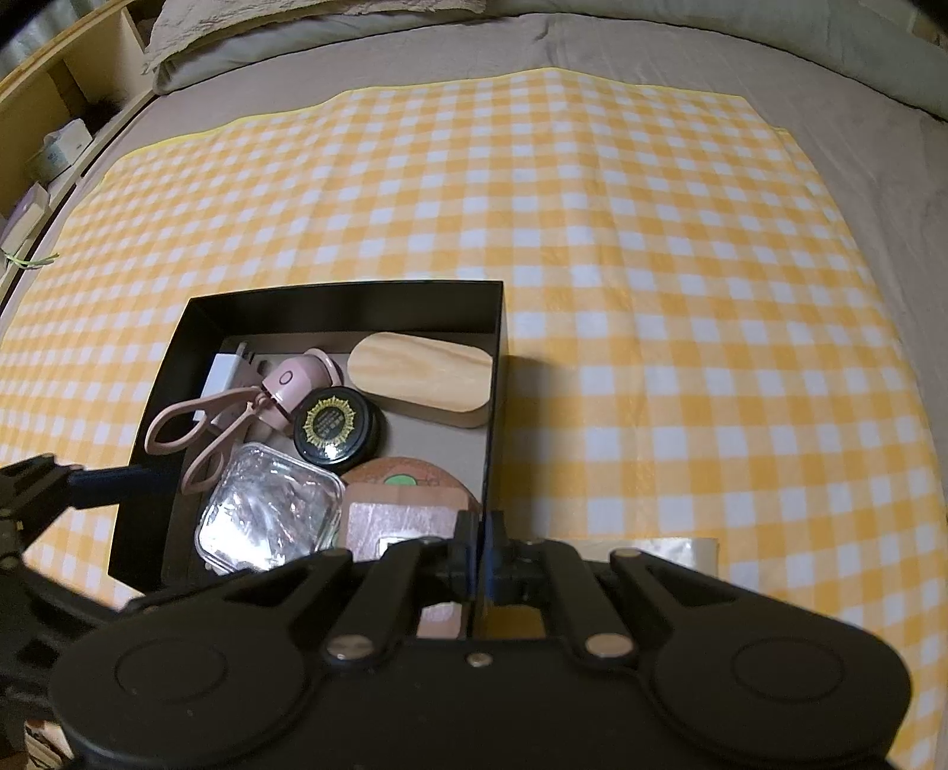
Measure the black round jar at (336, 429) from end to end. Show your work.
Real span ≈ 5.0 cm
Opposite edges: (305, 461), (368, 398)
Apparent span = √((368 - 305)² + (461 - 398)²) = 89 px
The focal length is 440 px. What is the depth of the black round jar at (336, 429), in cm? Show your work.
Depth = focal length × real span / apparent span = 440 × 5.0 / 89 = 24.7 cm
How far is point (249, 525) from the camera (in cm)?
20.7
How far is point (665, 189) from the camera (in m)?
0.322
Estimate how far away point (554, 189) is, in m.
0.323
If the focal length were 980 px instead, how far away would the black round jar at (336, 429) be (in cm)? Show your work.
Depth = focal length × real span / apparent span = 980 × 5.0 / 89 = 55.1 cm
